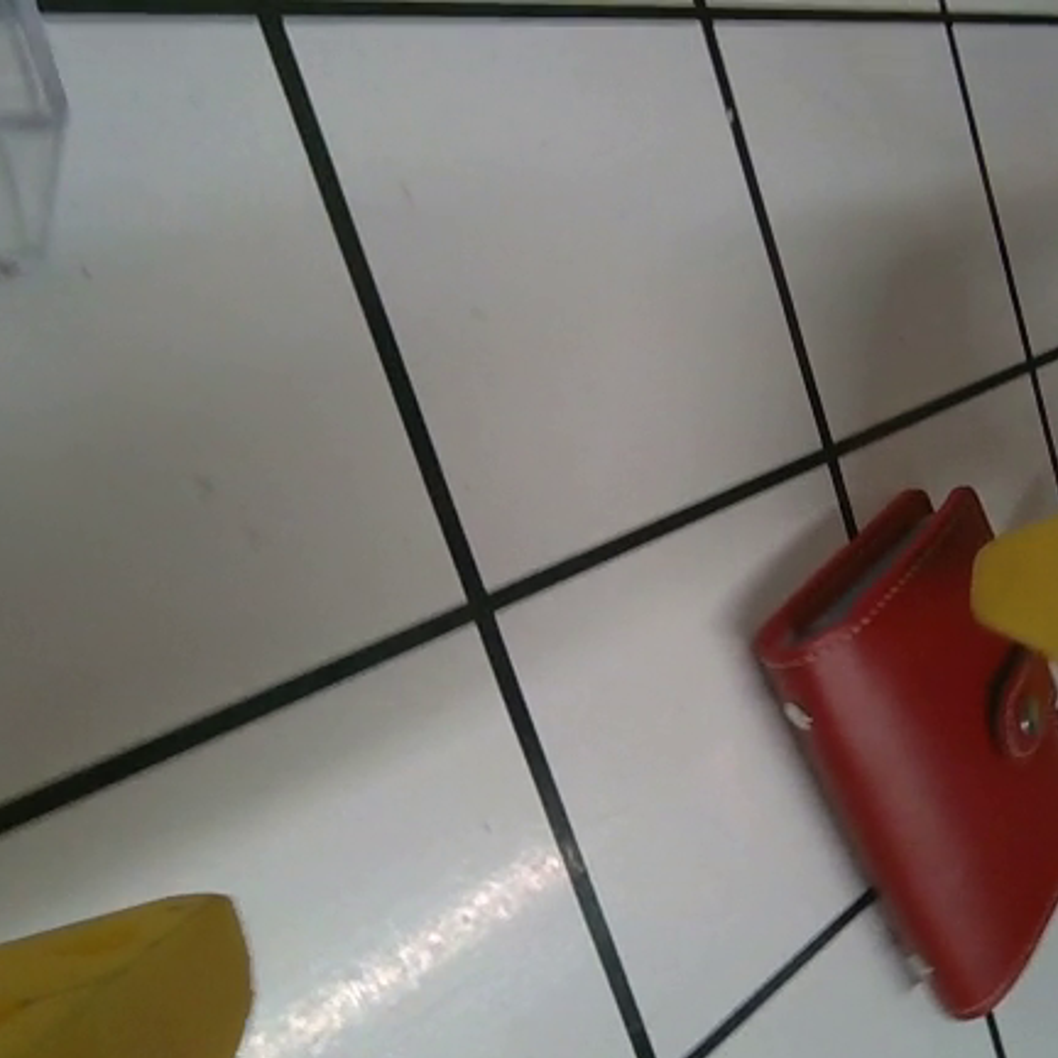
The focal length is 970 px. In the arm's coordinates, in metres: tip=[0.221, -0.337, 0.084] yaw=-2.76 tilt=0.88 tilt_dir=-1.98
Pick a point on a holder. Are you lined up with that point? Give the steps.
Holder: pixel (939, 784)
Where the gripper would land if lowered vertically: (351, 853)
Gap right in the image ≈ 0.124 m
Gap up in the image ≈ 0.005 m
Image right, in the arm's axes = (cos(yaw), sin(yaw)) = (cos(-2.76), sin(-2.76)) = (-0.928, -0.372)
Image up, in the arm's axes = (-sin(yaw), cos(yaw)) = (0.372, -0.928)
Move = gap right × image right + gap up × image up = 0.124 × (-0.928, -0.372) + 0.005 × (0.372, -0.928) = (-0.113, -0.051) m
Goal = tip + move = (0.221, -0.337) + (-0.113, -0.051) = (0.108, -0.388) m
Length of the move = √((-0.113)² + (-0.051)²) = 0.124 m
Lined up (within 0.02 m)? 0.124 ≥ 0.02, so no
